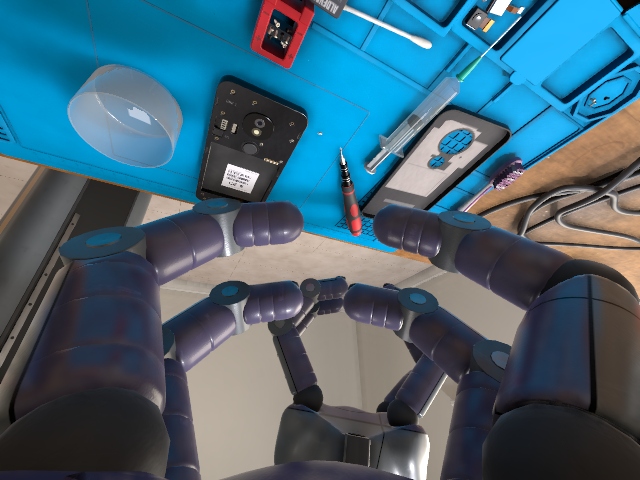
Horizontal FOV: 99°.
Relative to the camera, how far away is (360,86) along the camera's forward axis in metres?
0.199

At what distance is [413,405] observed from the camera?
0.657ft

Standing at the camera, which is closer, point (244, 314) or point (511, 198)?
point (244, 314)

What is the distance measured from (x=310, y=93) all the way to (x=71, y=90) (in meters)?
0.172

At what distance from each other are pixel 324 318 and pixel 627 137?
2829 millimetres

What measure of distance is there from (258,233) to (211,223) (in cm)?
1.9

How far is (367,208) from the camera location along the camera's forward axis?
321mm

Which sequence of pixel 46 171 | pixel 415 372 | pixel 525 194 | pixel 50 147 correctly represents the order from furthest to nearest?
pixel 46 171
pixel 525 194
pixel 50 147
pixel 415 372

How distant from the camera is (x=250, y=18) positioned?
16.3 centimetres

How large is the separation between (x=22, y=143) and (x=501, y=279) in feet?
1.188

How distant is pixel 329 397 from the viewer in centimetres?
255.4

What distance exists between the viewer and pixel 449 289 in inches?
81.47

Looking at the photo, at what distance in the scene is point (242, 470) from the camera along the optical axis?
202.3cm

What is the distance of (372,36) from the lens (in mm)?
171

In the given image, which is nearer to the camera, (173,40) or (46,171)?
(173,40)

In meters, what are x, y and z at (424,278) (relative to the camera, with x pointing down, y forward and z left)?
(0.321, 2.294, -0.872)

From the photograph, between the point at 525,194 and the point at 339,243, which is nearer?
the point at 525,194

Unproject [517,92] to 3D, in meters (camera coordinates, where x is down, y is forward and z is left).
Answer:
(-0.110, 0.205, -0.147)

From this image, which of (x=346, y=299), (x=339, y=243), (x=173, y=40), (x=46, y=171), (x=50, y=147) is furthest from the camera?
(x=339, y=243)

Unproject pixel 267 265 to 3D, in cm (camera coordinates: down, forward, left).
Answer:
(20.4, 220.2, 42.1)

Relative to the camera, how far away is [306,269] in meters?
2.280

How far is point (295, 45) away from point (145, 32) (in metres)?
0.093

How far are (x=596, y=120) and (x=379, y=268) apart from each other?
6.904 ft
